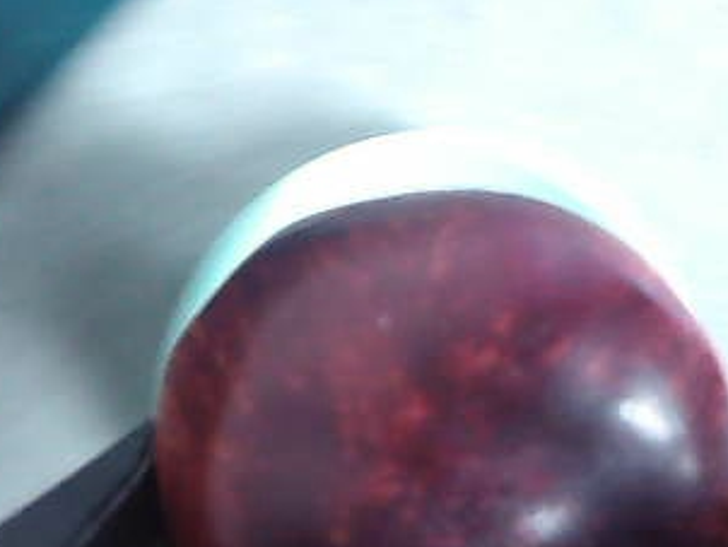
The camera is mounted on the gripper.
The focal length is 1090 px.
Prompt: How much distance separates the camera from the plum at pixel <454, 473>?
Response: 9.4 cm.

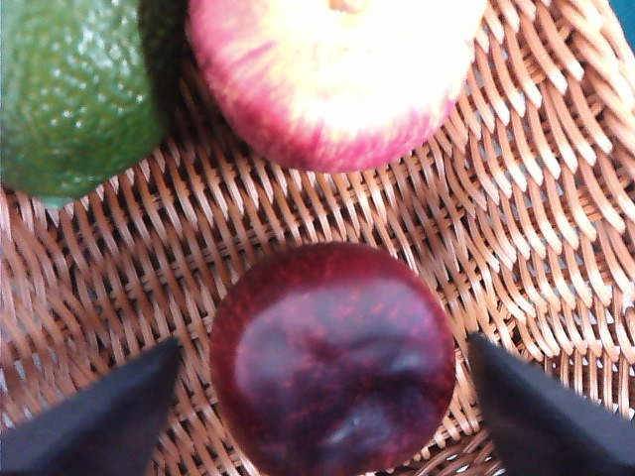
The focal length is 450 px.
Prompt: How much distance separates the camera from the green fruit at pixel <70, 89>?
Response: 10.1 cm.

